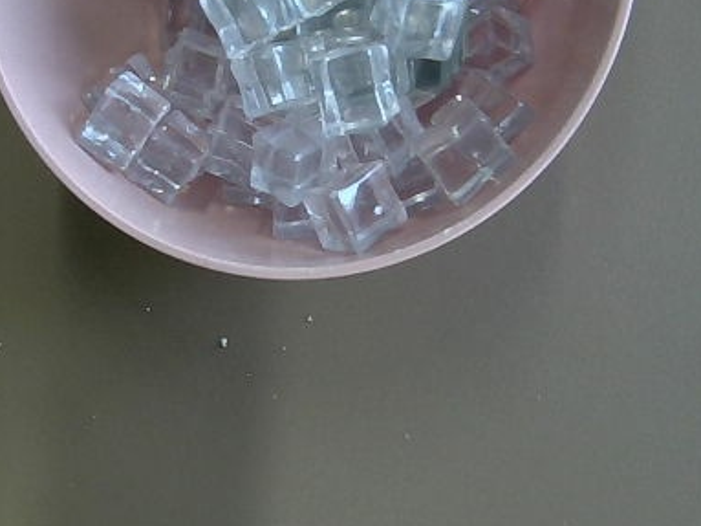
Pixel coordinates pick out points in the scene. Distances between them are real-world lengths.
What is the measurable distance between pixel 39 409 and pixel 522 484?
0.672 feet

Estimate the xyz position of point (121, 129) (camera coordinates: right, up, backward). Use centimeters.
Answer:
(-7.7, 4.5, -28.1)

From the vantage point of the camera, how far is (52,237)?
1.158 ft

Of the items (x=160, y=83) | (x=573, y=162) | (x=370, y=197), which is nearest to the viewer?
(x=370, y=197)

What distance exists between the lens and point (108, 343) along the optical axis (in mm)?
353

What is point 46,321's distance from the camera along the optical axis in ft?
1.159

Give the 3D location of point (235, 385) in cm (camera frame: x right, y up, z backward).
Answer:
(-4.8, -5.2, -35.2)

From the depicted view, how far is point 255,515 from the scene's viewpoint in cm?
35.3

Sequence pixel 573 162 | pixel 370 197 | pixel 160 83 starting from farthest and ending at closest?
pixel 573 162, pixel 160 83, pixel 370 197

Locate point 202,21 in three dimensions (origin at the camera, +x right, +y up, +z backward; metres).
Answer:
(-0.052, 0.085, -0.295)

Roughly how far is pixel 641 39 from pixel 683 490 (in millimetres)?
178

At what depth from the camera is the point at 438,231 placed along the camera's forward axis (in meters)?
0.255

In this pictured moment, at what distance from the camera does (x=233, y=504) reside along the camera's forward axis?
353mm

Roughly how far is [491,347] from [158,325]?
13.8cm

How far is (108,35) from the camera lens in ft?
1.042

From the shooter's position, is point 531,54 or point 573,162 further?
point 573,162

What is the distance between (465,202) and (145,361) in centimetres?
16.1

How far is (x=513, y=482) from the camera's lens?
1.151ft

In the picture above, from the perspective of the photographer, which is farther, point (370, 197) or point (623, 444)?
point (623, 444)

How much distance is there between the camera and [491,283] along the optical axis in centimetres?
35.0

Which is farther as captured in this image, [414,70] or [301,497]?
[301,497]

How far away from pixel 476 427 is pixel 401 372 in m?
0.037

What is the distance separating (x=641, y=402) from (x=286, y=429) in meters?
0.142
